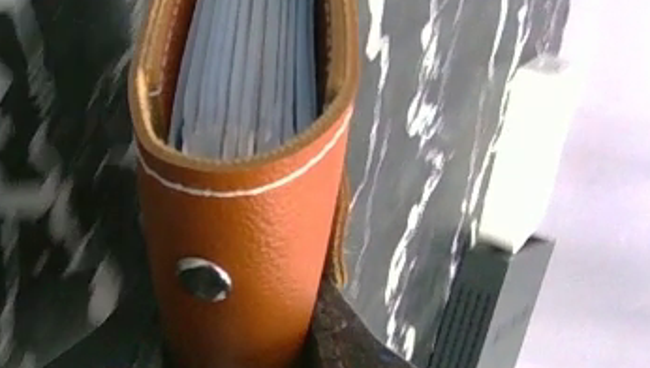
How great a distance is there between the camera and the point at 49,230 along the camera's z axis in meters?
0.144

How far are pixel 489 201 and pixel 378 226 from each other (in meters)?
0.171

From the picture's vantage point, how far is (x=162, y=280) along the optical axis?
0.096m

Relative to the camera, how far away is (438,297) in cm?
43.8

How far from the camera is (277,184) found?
0.083 m

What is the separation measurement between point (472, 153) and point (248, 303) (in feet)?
1.084

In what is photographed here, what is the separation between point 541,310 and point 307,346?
23.21 inches

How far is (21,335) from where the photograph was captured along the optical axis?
14.5 centimetres

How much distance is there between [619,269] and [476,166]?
0.809ft

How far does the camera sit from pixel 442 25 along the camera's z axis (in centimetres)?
31.2

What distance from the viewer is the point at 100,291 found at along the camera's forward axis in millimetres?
163

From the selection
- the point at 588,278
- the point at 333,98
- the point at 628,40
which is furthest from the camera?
the point at 588,278

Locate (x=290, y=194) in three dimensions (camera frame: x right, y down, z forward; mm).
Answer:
(-4, 1, 85)

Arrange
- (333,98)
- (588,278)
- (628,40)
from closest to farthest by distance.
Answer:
(333,98) → (628,40) → (588,278)

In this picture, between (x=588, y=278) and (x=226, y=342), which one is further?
(x=588, y=278)

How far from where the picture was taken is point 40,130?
134 millimetres

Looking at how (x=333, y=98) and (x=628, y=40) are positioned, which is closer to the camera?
(x=333, y=98)

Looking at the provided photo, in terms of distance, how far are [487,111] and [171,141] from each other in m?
0.339

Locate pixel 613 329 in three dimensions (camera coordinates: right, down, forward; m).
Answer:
(0.221, 0.112, 0.645)

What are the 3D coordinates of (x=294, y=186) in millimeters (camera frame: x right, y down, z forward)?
(-3, 0, 85)

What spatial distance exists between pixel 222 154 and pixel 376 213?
8.67 inches

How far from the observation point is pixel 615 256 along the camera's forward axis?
615 millimetres
